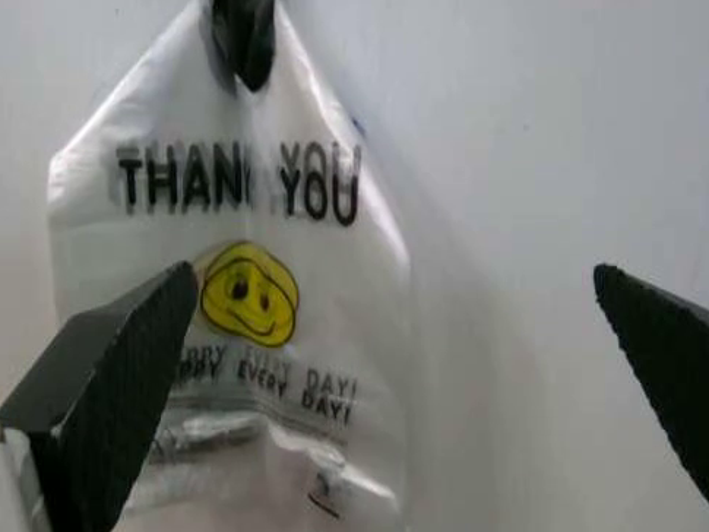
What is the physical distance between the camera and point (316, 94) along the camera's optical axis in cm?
38.1

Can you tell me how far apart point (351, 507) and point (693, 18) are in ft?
1.322

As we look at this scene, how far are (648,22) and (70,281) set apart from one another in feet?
1.626

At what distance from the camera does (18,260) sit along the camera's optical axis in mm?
506

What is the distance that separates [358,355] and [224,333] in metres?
0.144

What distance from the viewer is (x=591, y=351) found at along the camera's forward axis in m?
0.428

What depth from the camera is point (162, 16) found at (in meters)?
0.426

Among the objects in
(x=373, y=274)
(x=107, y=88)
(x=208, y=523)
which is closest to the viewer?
(x=373, y=274)

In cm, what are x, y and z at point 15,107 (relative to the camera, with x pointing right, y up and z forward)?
(-34.2, 12.0, 46.8)

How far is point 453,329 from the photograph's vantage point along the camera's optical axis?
1.454ft

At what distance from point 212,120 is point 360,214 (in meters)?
0.150

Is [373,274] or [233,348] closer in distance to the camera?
[373,274]

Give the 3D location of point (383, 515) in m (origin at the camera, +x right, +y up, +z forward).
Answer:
(0.025, -0.160, 0.405)

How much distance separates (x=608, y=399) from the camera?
0.434 meters

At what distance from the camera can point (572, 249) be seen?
412 millimetres

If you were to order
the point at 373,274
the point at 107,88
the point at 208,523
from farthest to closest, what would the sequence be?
the point at 208,523 > the point at 107,88 > the point at 373,274

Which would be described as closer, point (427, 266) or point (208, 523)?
point (427, 266)

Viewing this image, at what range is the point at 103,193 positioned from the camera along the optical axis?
0.396 meters

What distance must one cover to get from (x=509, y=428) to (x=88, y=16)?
1.617 ft

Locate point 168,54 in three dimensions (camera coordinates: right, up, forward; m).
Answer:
(-0.156, 0.133, 0.395)

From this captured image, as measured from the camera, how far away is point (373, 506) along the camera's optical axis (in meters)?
0.409

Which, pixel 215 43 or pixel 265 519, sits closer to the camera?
pixel 215 43

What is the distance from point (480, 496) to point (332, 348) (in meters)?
0.199
